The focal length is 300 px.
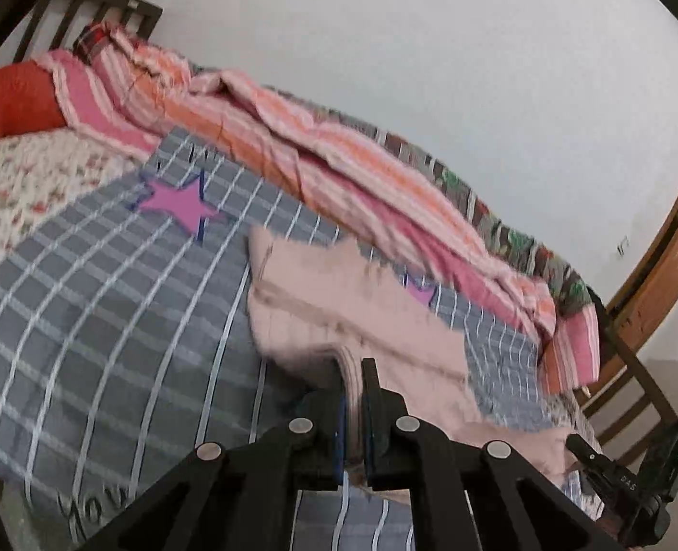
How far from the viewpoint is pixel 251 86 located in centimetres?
49.8

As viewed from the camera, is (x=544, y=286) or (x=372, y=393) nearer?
(x=372, y=393)

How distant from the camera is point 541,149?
2.507ft

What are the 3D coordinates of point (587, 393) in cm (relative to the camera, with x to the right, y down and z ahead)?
(111.5, 51.3, 89.3)

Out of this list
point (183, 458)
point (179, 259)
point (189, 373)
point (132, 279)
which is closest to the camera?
point (183, 458)

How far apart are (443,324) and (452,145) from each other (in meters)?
0.550

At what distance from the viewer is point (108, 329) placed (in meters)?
0.182

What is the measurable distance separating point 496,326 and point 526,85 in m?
0.786

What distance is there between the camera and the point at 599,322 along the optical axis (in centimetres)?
69.5

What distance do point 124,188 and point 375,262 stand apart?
459 millimetres

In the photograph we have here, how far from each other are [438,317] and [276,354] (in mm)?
405

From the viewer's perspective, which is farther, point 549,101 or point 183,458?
point 549,101

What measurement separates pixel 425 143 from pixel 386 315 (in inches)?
23.08

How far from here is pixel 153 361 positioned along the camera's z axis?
7.53 inches

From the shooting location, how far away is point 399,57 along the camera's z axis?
673 mm

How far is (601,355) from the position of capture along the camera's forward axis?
0.660 metres

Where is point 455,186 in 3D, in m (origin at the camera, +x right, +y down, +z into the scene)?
(0.305, -0.238, 0.714)

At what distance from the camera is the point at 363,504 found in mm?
196

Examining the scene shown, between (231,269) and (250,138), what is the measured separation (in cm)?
30.3

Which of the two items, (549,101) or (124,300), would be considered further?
(549,101)

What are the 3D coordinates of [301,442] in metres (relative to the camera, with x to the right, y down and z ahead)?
(-0.010, 0.042, 0.067)

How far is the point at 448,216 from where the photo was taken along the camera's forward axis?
0.631 metres

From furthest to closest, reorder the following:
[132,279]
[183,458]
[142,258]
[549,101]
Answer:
[549,101]
[142,258]
[132,279]
[183,458]
